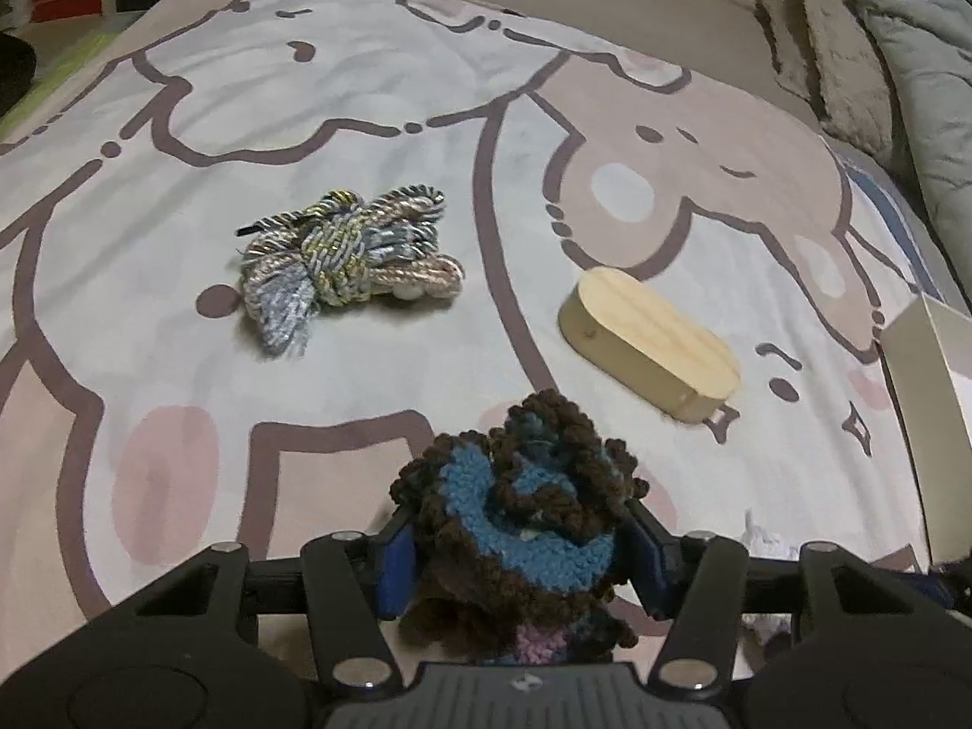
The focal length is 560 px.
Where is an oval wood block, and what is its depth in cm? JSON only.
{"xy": [648, 346], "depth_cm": 24.2}
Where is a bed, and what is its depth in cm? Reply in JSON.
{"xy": [393, 66], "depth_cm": 35.3}
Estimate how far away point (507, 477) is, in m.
0.13
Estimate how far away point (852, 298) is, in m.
0.36
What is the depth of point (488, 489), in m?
0.13
